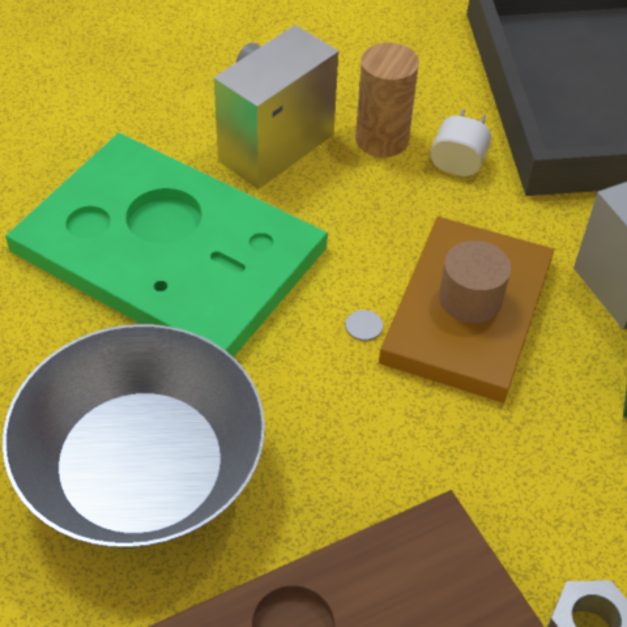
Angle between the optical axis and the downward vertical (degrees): 39°
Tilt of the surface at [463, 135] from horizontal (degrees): 2°
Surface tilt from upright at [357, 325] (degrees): 90°
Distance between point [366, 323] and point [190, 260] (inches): 4 inches
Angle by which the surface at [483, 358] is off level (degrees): 0°
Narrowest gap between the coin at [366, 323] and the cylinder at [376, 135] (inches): 5 inches
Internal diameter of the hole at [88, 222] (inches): 1 inch
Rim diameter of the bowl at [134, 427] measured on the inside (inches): 4 inches
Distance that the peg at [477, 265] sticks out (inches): 1 inch
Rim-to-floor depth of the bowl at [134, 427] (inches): 1 inch
